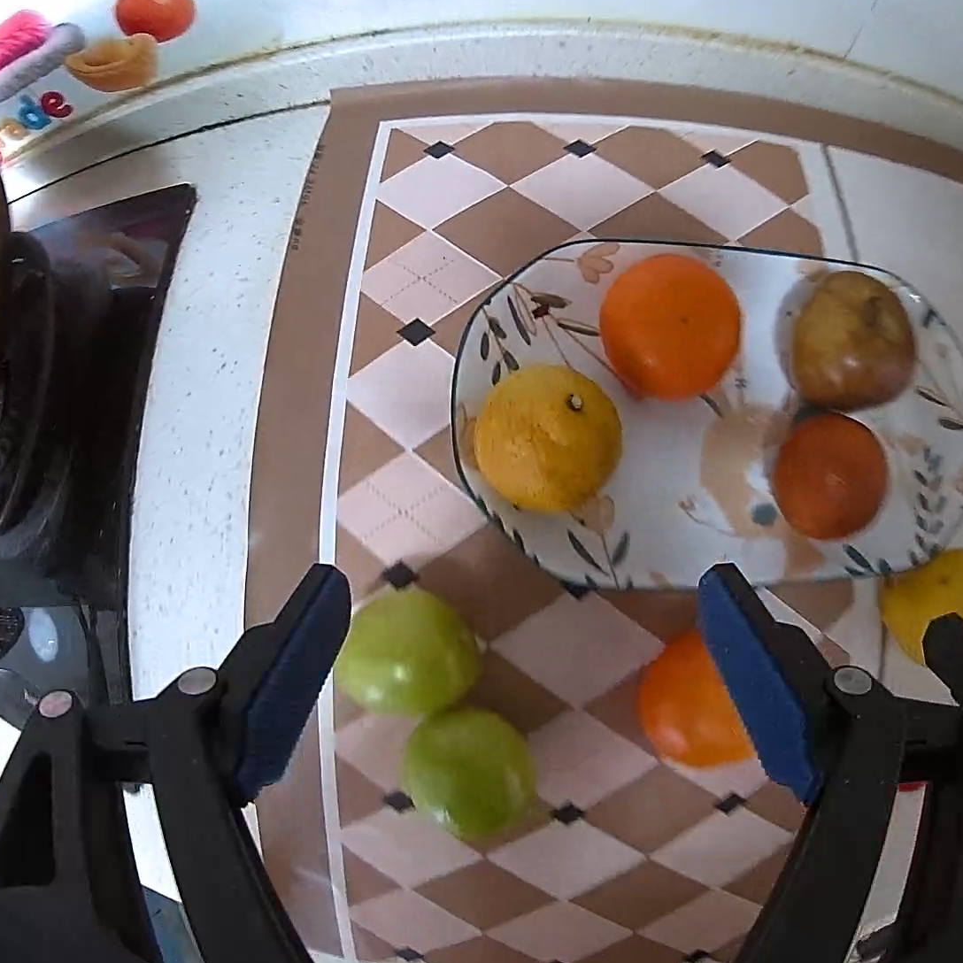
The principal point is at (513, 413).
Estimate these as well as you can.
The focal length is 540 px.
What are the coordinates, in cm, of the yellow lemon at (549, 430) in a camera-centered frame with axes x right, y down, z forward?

(1.0, 0.3, 19.0)

